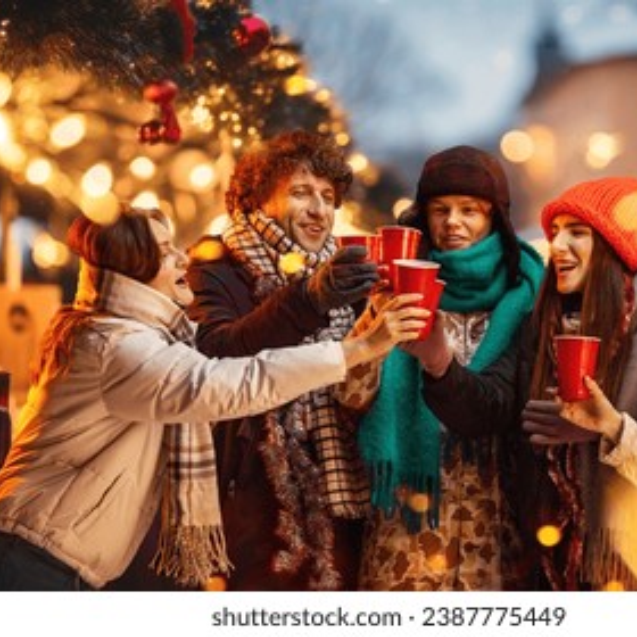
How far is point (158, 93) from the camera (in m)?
4.508
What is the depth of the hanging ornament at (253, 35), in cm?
457.8
